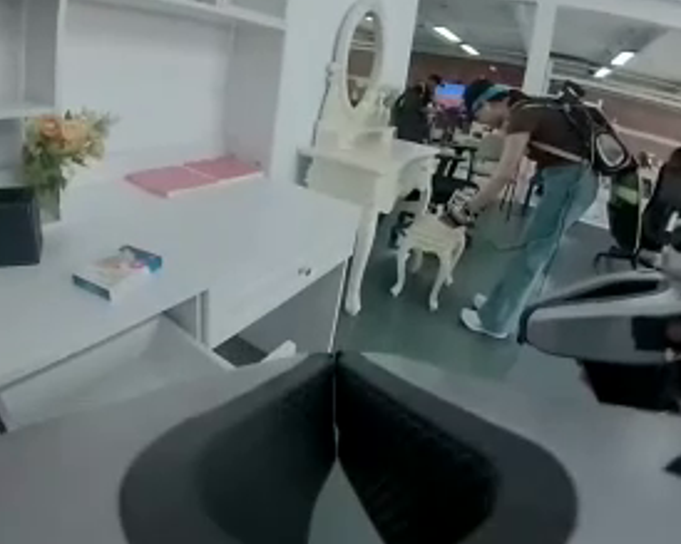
Can you tell if the point at (508, 6) is more than 2 m away from the camera? (Y/N)
Answer: Y
What's the depth of the point at (637, 88) in this frame? No need to be exact.
Answer: 4.0 m
How much farther from the camera is the point at (406, 1) than the point at (336, 100)? No need to be exact.
Answer: 0.3 m
depth from camera for the point at (398, 299)
No need to be exact.
Answer: 2.1 m
In this image, which is closer: the point at (127, 386) or the point at (100, 214)?
Answer: the point at (127, 386)
Between the point at (406, 1) and the point at (100, 214), what's the distance? No need to be exact.
Answer: 2.5 m
